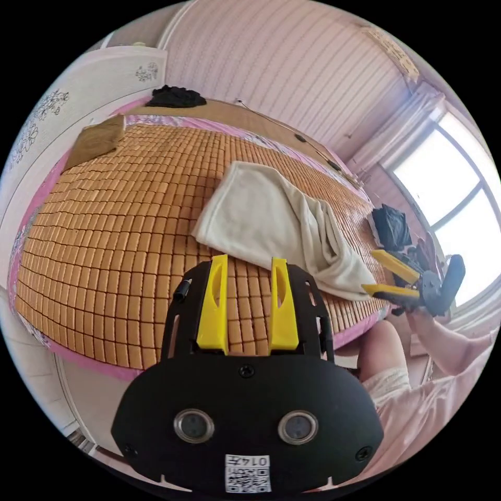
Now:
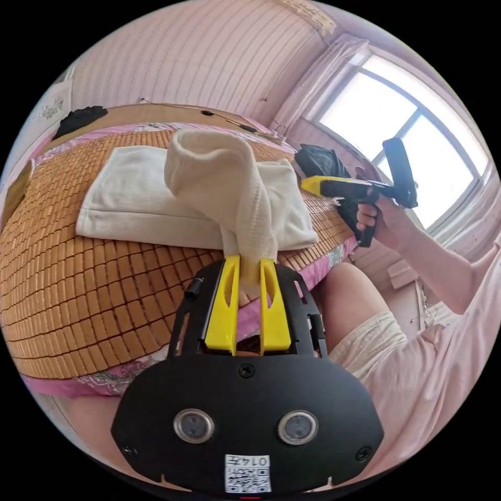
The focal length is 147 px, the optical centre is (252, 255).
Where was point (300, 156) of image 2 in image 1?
[379, 215]
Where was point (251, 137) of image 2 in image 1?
[336, 176]
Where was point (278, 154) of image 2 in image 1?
[357, 202]
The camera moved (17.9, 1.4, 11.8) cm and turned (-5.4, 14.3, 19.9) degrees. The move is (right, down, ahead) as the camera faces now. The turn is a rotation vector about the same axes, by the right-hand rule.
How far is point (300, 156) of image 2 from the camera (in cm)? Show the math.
Match in image 1: (379, 215)
Lens distortion: too large to triangulate
Depth by eye ≈ 70.4 cm
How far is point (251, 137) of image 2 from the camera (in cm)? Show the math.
Match in image 1: (336, 176)
Lens distortion: too large to triangulate
Depth by eye ≈ 90.1 cm
